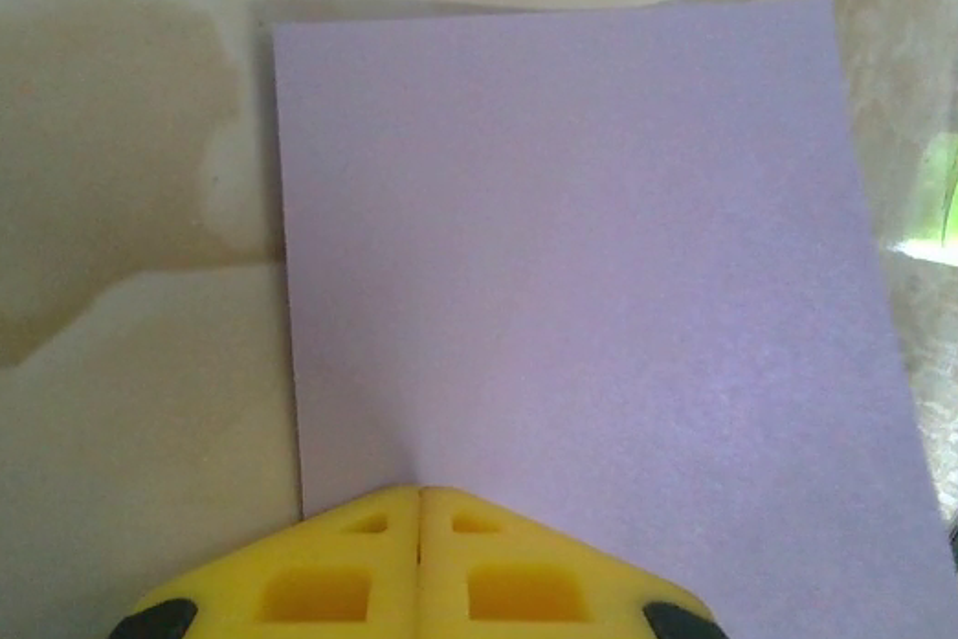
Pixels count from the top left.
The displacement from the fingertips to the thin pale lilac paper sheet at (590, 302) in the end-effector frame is 2.3cm to the right, 2.3cm up and 1.8cm forward.
